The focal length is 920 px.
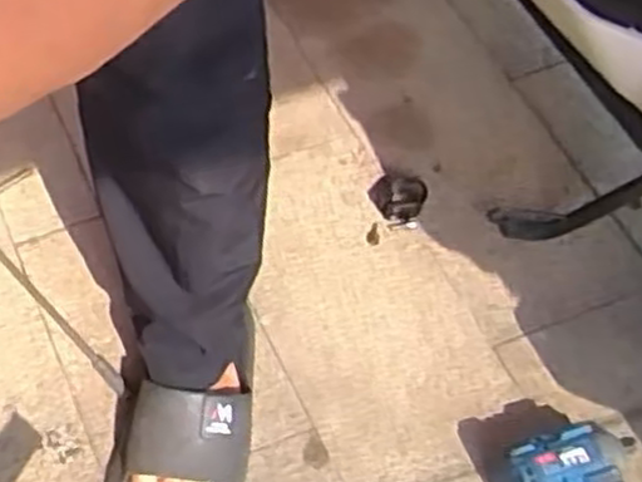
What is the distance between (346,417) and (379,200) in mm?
255

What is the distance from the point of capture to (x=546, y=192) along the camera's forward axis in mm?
1114

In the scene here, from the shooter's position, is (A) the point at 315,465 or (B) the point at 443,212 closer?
(A) the point at 315,465

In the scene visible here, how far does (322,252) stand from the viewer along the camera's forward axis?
992 millimetres

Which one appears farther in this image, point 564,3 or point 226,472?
point 564,3

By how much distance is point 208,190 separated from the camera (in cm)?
63.4

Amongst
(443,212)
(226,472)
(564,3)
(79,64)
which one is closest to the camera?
(79,64)

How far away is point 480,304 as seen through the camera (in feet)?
3.276

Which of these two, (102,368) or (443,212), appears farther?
(443,212)

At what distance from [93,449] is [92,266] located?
202mm

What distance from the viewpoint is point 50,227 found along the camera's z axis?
944 millimetres

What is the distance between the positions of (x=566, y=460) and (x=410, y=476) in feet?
0.440

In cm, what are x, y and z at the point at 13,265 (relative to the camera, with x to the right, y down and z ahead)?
(-31.4, 2.3, 90.6)

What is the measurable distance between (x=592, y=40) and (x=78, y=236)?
20.22 inches

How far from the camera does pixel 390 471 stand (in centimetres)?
87.8

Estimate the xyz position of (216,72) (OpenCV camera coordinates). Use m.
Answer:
(-0.064, -0.101, 0.563)

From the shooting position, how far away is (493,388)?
94.5 cm

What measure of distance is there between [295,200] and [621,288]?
36.0 centimetres

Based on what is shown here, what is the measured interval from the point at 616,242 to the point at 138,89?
68.2 centimetres

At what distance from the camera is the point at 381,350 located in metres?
0.944

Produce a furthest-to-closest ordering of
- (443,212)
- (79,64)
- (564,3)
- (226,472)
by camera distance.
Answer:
(443,212), (564,3), (226,472), (79,64)

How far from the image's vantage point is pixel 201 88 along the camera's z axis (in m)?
0.565

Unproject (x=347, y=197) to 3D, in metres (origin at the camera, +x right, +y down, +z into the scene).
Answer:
(0.025, -0.045, 1.039)
